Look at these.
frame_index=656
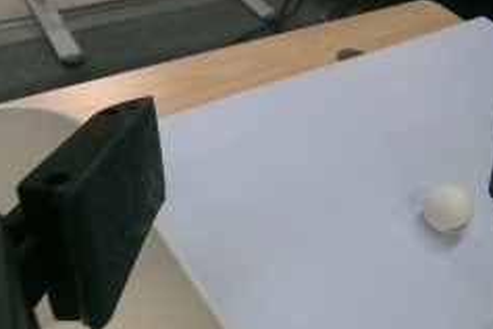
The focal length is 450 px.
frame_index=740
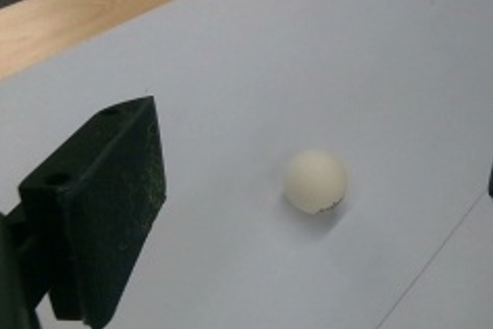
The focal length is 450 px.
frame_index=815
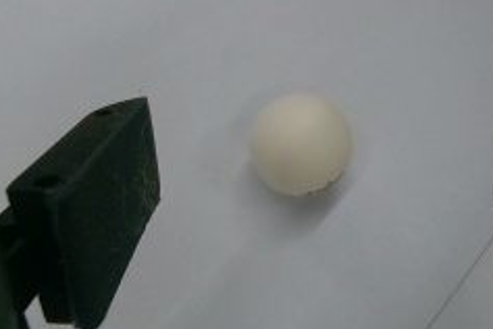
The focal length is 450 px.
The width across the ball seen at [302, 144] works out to 38 mm.
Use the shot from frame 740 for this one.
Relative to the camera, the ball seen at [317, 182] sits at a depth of 267 mm.
